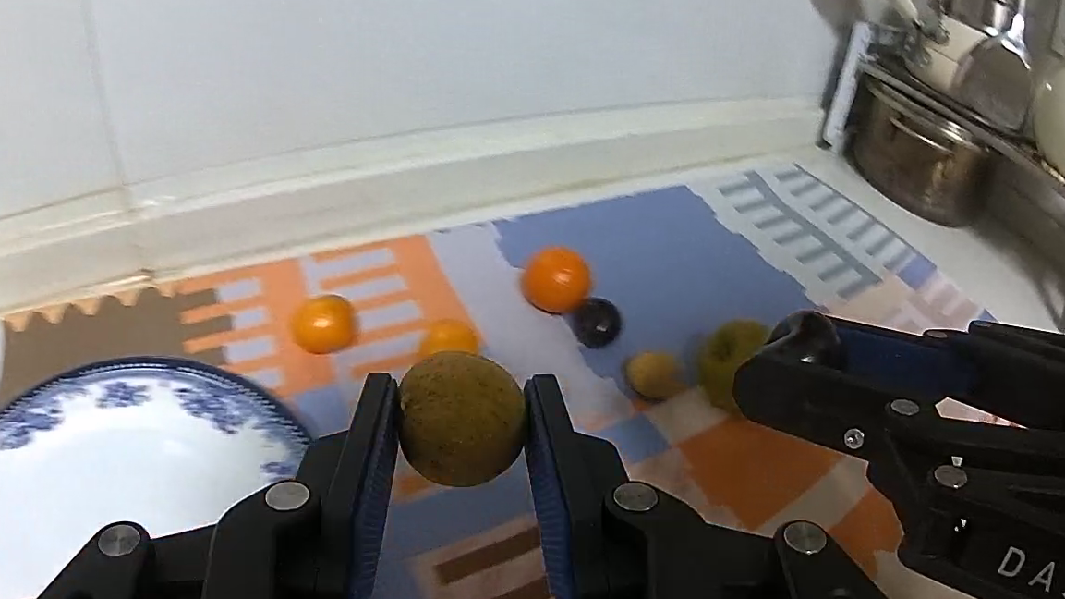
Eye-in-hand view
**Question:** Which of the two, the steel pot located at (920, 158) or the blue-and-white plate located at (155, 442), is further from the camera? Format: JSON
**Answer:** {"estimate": "steel pot"}

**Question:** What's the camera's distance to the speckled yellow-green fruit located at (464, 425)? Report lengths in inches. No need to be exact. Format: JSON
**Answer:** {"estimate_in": 4}

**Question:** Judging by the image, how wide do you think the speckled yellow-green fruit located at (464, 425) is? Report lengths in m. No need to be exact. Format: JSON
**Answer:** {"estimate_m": 0.02}

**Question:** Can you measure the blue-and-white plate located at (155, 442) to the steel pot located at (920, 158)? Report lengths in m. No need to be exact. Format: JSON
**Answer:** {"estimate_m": 0.69}

